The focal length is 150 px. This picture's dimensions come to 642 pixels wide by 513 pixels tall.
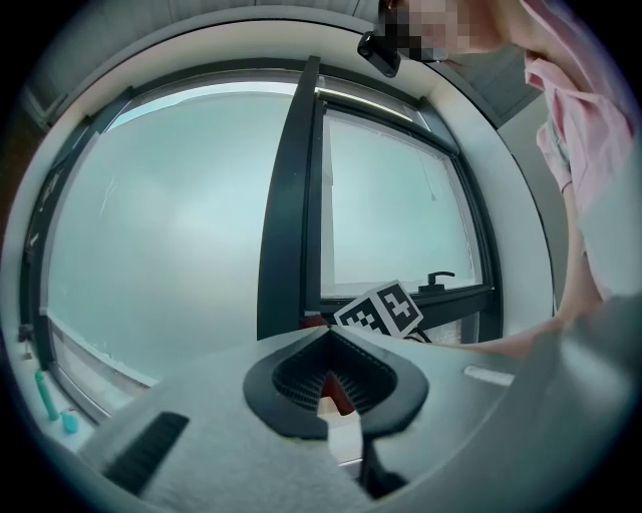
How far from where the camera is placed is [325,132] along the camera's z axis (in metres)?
0.514

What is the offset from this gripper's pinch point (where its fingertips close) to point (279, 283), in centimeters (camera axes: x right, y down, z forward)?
(-8.8, -0.3, 15.2)

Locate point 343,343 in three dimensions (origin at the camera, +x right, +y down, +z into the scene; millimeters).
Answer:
(13, 57, 89)

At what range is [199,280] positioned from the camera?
0.303 metres

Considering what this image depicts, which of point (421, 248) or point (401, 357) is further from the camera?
point (421, 248)

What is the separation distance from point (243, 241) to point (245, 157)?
0.901 ft

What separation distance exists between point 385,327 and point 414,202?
1.868 ft

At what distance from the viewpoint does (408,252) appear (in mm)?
479

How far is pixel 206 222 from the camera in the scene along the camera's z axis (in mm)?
332

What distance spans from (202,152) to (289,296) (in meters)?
0.546

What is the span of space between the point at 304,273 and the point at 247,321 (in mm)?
174

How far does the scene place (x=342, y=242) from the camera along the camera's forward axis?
433 millimetres

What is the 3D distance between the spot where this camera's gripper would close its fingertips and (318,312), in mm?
195

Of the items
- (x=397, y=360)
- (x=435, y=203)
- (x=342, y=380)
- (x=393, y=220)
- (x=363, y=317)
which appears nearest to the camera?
(x=397, y=360)

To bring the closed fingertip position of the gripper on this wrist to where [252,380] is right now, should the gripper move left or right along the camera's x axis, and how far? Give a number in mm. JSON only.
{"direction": "left", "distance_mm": 38}

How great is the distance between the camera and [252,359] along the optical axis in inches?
2.54

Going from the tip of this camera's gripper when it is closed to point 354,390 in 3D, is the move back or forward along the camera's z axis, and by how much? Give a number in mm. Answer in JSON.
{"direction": "back", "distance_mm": 32}

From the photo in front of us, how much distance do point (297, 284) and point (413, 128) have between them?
2.829 ft

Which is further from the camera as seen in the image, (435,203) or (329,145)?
(435,203)

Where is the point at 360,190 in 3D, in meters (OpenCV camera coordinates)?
(0.125, -0.219, 0.487)

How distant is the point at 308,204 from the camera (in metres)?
0.338

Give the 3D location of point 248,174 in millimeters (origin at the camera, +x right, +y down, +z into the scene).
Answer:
(-215, -228, 377)

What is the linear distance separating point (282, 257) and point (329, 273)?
168mm

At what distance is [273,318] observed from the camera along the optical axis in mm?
247

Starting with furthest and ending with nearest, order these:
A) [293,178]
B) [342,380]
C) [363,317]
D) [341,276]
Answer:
[341,276]
[293,178]
[363,317]
[342,380]

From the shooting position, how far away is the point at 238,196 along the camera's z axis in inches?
14.16

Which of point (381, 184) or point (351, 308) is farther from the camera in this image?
point (381, 184)
